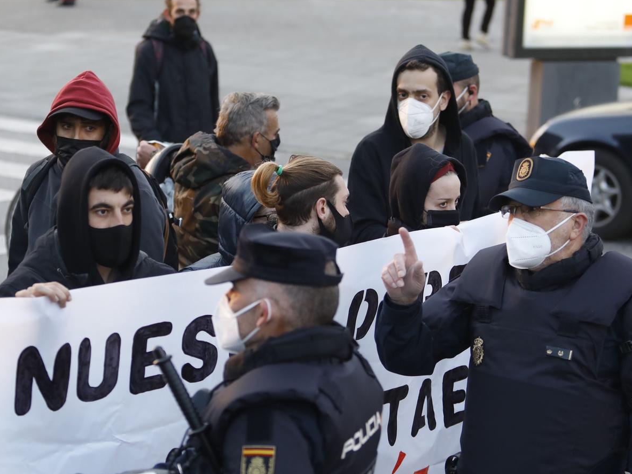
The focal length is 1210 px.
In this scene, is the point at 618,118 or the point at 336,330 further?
the point at 618,118

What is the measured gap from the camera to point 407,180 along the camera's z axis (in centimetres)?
505

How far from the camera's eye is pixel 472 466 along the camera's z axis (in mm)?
3828

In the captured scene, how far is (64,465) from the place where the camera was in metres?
3.98

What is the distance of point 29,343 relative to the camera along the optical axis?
3.93 meters

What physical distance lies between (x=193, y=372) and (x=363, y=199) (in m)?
1.54

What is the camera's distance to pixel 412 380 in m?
4.83

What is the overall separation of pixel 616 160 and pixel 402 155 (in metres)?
5.58

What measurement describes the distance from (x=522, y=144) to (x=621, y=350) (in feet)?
9.66

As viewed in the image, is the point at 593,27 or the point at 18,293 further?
the point at 593,27

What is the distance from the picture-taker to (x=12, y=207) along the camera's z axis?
826cm

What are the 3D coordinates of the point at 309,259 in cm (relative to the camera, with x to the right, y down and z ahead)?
(-2, 5, 297)

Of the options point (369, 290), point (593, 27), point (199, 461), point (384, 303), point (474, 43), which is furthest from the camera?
point (474, 43)

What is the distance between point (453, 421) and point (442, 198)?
0.91 m

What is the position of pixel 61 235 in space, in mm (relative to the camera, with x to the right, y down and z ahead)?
(-904, -5, 4277)

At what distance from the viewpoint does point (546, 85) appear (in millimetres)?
12872

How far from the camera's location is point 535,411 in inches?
146

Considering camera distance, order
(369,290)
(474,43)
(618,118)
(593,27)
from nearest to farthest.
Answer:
1. (369,290)
2. (618,118)
3. (593,27)
4. (474,43)

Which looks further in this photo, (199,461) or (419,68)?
(419,68)

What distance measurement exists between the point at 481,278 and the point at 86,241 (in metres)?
1.39

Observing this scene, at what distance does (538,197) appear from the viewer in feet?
12.5

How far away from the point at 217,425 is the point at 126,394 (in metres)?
1.35

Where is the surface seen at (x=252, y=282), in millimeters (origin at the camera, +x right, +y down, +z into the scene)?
(-156, 114, 3004)
